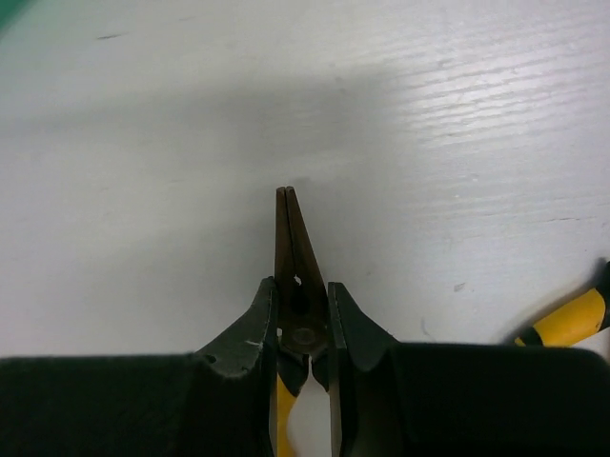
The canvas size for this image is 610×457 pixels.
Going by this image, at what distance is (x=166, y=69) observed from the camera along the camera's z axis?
149 millimetres

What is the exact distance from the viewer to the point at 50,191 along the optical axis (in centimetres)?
17.2

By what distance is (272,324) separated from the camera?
100 mm

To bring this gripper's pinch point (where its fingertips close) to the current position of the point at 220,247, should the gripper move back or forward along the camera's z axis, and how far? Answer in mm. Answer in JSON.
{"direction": "forward", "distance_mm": 19}

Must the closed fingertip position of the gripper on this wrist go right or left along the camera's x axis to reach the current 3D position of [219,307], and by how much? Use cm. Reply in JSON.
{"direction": "left", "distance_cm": 4.0}

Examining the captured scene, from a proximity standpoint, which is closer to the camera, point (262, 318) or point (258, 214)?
point (262, 318)

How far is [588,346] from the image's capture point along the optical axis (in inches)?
6.12

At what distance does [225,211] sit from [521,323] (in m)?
0.135

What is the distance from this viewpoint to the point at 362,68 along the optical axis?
5.46 inches

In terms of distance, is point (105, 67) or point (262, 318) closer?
point (262, 318)

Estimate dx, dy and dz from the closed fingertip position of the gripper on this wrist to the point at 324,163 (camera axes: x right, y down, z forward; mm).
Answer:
(8, -51, 2)

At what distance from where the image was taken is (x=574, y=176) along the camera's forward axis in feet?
0.456

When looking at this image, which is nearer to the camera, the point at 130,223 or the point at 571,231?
the point at 571,231

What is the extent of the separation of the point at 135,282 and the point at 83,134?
7.0cm

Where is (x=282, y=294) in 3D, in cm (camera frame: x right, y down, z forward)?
(-0.9, 2.1, 12.7)

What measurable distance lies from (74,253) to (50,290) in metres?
0.028

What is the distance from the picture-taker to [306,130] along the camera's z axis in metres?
0.148

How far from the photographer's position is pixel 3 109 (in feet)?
0.535

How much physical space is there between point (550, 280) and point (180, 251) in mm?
159

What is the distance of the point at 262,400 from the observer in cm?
6.3

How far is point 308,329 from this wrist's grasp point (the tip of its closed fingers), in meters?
0.016

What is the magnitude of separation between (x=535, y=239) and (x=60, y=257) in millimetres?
214

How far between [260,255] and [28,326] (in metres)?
0.137

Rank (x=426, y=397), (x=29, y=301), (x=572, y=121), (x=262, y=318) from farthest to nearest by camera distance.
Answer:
(x=29, y=301), (x=572, y=121), (x=262, y=318), (x=426, y=397)

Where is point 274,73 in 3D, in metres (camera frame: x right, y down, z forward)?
(-0.013, -0.061, 0.143)

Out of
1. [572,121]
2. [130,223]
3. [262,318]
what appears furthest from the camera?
[130,223]

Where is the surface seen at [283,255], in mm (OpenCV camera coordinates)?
(-9, 9, 134)
